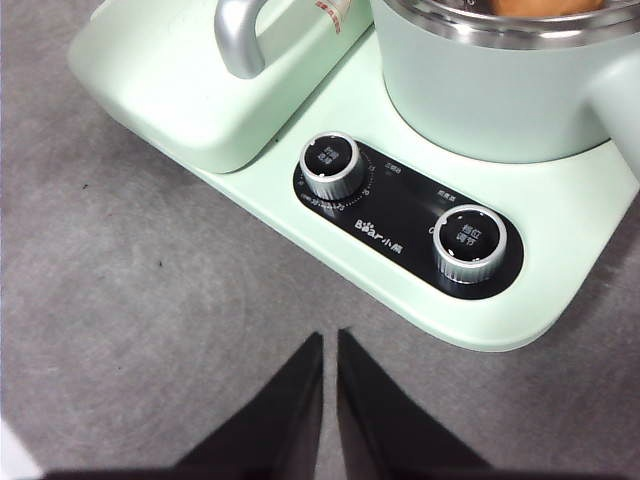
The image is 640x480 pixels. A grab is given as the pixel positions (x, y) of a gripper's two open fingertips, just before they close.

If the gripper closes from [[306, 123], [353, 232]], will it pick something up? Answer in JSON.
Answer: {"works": true}

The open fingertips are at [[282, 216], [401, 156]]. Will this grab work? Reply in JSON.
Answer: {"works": false, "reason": "blocked"}

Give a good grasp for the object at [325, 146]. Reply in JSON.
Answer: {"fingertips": [[281, 146], [393, 202]]}

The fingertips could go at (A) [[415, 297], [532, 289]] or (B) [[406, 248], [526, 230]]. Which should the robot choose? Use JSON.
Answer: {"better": "B", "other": "slips"}

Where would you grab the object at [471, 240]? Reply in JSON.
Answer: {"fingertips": [[412, 238], [528, 258]]}

